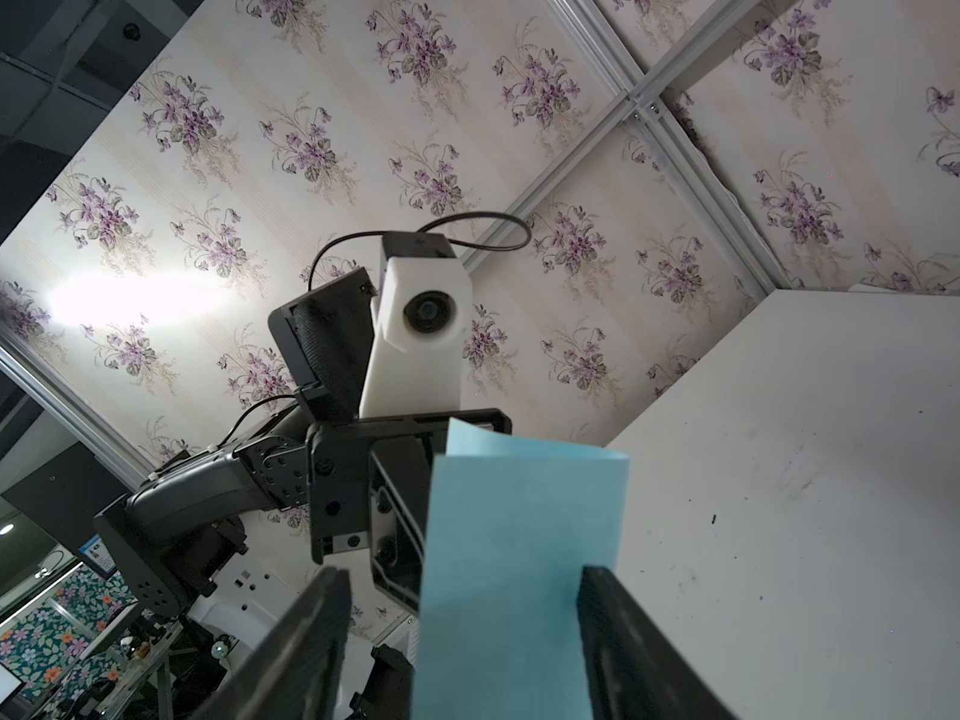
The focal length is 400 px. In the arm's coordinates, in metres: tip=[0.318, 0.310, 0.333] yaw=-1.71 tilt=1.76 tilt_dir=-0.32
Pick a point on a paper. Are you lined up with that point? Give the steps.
Paper: at (518, 548)
Where the gripper would land if lowered straight down: below the image
Offset right in the image ≈ 0.019 m
Offset up in the image ≈ -0.006 m (measured in the arm's xy plane; from this camera angle, the point appears above the landing spot)
Image right, in the arm's axes = (cos(yaw), sin(yaw)) = (cos(-1.71), sin(-1.71)) = (-0.139, -0.990)
Image up, in the arm's axes = (-sin(yaw), cos(yaw)) = (0.990, -0.139)
Move = offset right × image right + offset up × image up = 0.019 × (-0.139, -0.990) + (-0.006) × (0.990, -0.139) = (-0.009, -0.018) m
Target = tip + move = (0.318, 0.310) + (-0.009, -0.018) = (0.309, 0.292) m
Length of the move = √((-0.009)² + (-0.018)²) = 0.02012 m
Lined up (within 0.02 m)? 0.02012 ≥ 0.02, so no
